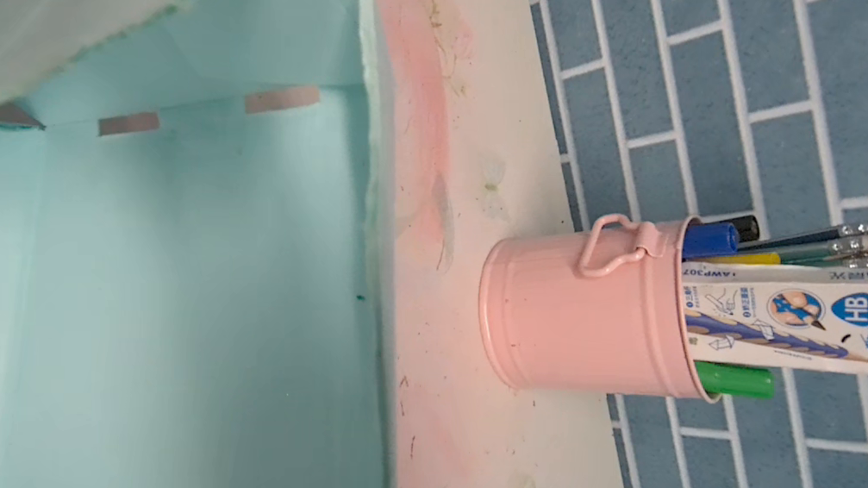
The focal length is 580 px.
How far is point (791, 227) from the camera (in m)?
0.407
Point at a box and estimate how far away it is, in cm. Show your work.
Location: (789, 316)
Endpoints: (803, 368), (806, 267)
Span in the image = sqrt((806 - 803)**2 + (368 - 267)**2) = 101 px
Physical span ~ 5.3 cm
Distance = focal length * physical span / span in the image = 580 * 5.3 / 101 = 30.4 cm
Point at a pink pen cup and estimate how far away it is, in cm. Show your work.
Location: (577, 303)
Endpoints: (479, 295), (681, 308)
Span in the image = sqrt((681 - 479)**2 + (308 - 295)**2) = 202 px
Physical span ~ 11.4 cm
Distance = focal length * physical span / span in the image = 580 * 11.4 / 202 = 32.7 cm
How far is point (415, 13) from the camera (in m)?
0.358
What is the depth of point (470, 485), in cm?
33.8
